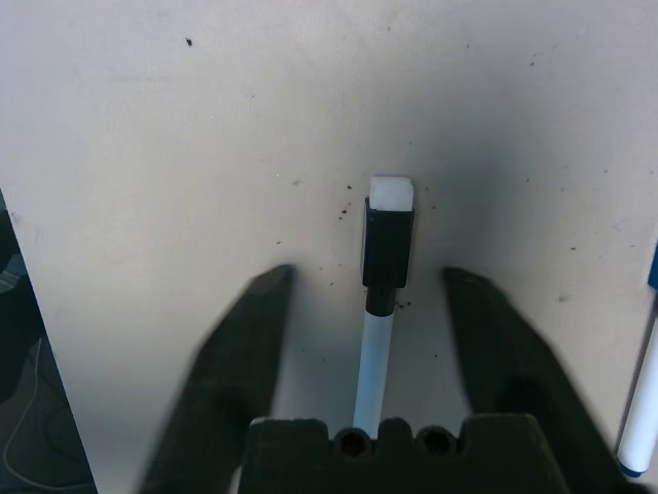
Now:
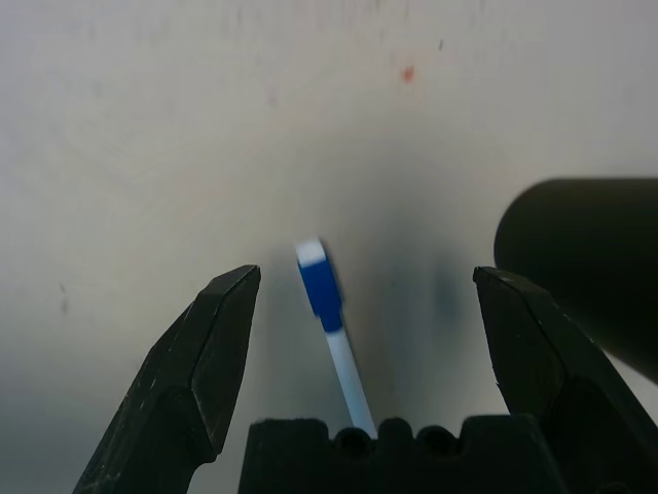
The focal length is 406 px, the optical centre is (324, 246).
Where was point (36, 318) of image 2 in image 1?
[311, 218]
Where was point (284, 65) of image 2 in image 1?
out of view
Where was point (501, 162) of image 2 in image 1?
out of view
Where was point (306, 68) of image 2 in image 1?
out of view
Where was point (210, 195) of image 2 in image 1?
[610, 93]
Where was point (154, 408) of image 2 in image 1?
on the gripper
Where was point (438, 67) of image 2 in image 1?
out of view
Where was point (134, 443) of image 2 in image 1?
on the gripper
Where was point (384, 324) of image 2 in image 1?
out of view
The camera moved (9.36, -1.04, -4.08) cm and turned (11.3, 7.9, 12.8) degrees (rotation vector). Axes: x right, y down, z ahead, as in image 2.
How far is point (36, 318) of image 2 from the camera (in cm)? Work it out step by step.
Match in image 1: (311, 218)
Lens distortion: small
Without the rotation = (311, 218) rotated by (-11.3, -7.9, -12.8) degrees = (257, 308)
Shift in x = 257 − 36 = 221 px
Pixels from centre = 257 − 324 = -67 px
Depth = (focal length × move right − pixels from centre × move ahead) ÷ shift = (406 × 9.36 − (-67) × (-4.08)) ÷ 221 = (3800.16 − 273.36) ÷ 221 = 3526.8 ÷ 221 = 16.0 cm
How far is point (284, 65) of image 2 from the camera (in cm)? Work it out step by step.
Match in image 1: out of view, so can't triangulate
Estimated depth ≈ 15.1 cm
